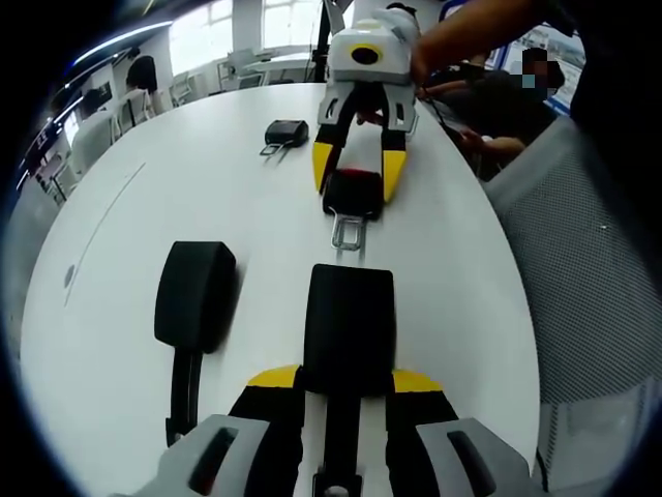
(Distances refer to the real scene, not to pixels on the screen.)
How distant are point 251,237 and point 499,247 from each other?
239mm

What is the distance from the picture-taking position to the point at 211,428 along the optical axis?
4.6 centimetres

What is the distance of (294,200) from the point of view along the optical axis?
0.19 metres

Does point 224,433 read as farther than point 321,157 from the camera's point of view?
No

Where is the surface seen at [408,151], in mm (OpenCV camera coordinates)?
(91, -156, 261)

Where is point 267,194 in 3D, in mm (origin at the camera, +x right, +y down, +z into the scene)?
(-73, -70, 198)

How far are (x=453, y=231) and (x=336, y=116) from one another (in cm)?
16.1

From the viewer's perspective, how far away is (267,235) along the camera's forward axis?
0.17 metres

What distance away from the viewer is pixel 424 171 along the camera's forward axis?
9.38 inches

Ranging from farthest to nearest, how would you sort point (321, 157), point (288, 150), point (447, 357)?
point (288, 150) > point (321, 157) > point (447, 357)

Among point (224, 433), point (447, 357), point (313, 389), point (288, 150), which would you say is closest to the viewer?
point (224, 433)

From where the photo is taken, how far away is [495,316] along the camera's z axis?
0.480ft

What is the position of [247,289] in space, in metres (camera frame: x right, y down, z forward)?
(-0.067, 0.017, 0.146)

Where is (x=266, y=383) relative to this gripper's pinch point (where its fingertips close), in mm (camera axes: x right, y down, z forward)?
(-36, -8, -35)

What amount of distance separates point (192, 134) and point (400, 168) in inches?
15.47

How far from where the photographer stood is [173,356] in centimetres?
11.3

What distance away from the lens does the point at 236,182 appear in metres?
0.21

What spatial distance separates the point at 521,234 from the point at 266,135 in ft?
1.12

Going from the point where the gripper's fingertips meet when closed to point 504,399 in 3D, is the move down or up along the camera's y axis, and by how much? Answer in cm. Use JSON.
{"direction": "down", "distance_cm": 4.4}

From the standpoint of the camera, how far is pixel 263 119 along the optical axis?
0.994ft

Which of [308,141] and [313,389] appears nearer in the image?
[313,389]

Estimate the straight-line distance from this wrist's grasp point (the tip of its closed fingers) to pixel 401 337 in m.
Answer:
0.04

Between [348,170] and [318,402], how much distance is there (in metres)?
0.18

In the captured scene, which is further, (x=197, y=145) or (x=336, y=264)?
(x=197, y=145)

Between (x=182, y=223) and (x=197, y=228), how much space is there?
0.081 ft

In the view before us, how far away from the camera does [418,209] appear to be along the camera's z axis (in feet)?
0.66

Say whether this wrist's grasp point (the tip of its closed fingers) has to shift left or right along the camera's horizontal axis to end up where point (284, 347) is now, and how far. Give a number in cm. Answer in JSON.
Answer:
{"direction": "left", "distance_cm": 3.9}
